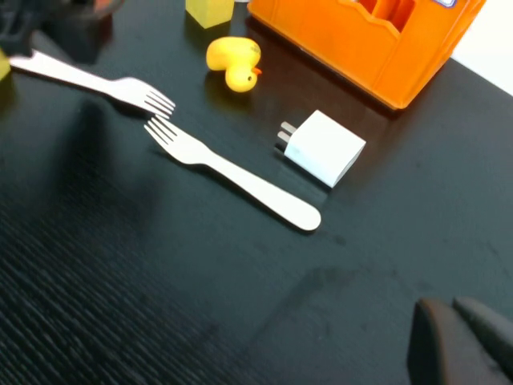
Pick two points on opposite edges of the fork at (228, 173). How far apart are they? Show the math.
Real span ≈ 16.7 cm
Edge pixels: (146, 125), (317, 226)
Span in pixels = √((317 − 146)² + (226 − 125)²) = 199 px
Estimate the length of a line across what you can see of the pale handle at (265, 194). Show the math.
Real span ≈ 10.7 cm
Edge pixels: (206, 161), (319, 224)
Span in pixels = √((319 − 206)² + (224 − 161)²) = 129 px
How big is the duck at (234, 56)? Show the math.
Real span ≈ 4.7 cm
Edge pixels: (234, 37), (234, 91)
Span in pixels = 91 − 37 = 54 px
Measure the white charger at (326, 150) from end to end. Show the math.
Real span ≈ 7.0 cm
Edge pixels: (284, 122), (350, 166)
Span in pixels = √((350 − 284)² + (166 − 122)²) = 79 px
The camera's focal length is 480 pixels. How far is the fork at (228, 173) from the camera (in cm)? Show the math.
Distance = focal length × real span ÷ span in pixels = 480 × 16.7 ÷ 199 = 40.3 cm
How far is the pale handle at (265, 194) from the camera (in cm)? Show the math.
Distance = focal length × real span ÷ span in pixels = 480 × 10.7 ÷ 129 = 39.8 cm
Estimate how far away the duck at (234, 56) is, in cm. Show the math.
Distance = focal length × real span ÷ span in pixels = 480 × 4.7 ÷ 54 = 41.8 cm
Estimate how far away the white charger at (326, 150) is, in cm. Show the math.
Distance = focal length × real span ÷ span in pixels = 480 × 7.0 ÷ 79 = 42.5 cm
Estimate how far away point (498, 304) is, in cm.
39.1
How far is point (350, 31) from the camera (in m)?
0.467
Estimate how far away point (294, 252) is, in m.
0.378
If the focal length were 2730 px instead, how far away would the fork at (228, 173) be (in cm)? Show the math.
Distance = focal length × real span ÷ span in pixels = 2730 × 16.7 ÷ 199 = 229.1 cm
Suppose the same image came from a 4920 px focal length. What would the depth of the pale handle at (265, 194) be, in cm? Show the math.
Distance = focal length × real span ÷ span in pixels = 4920 × 10.7 ÷ 129 = 408.1 cm
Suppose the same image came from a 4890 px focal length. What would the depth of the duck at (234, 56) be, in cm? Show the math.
Distance = focal length × real span ÷ span in pixels = 4890 × 4.7 ÷ 54 = 425.6 cm
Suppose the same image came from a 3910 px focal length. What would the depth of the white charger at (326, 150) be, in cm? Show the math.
Distance = focal length × real span ÷ span in pixels = 3910 × 7.0 ÷ 79 = 346.5 cm
